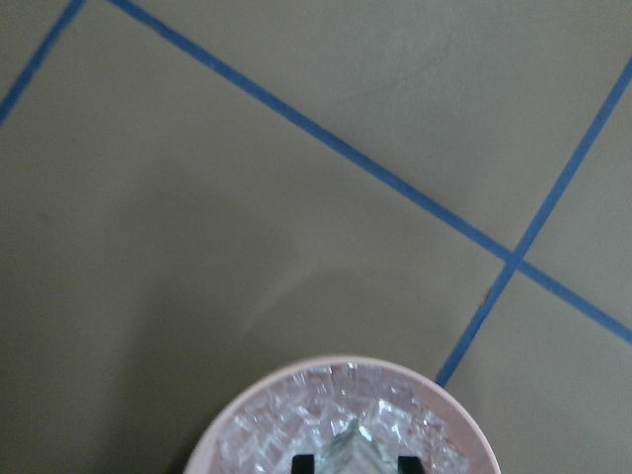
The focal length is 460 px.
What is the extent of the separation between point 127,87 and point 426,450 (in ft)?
1.152

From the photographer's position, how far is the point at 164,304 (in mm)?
361

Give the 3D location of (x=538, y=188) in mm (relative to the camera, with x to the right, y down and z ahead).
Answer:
(184, -39, 380)

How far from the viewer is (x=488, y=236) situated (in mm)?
377

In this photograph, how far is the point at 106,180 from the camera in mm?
357

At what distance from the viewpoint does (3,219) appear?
0.352 m

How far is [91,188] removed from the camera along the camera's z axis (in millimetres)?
357

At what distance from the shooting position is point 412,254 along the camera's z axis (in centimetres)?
37.3

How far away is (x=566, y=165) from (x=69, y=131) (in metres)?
0.403

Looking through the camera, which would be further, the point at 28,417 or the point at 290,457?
the point at 28,417

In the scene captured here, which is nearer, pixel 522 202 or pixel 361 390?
pixel 361 390

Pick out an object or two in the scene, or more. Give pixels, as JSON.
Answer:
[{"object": "clear ice cube", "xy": [346, 445]}]

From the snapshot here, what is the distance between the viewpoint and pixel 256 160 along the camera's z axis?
365 millimetres

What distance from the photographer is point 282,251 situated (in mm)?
366

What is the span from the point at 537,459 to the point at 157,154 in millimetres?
400

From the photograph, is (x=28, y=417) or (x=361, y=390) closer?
(x=361, y=390)

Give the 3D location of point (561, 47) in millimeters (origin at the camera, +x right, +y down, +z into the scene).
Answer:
(204, -157, 381)

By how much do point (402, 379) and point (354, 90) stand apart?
0.740ft
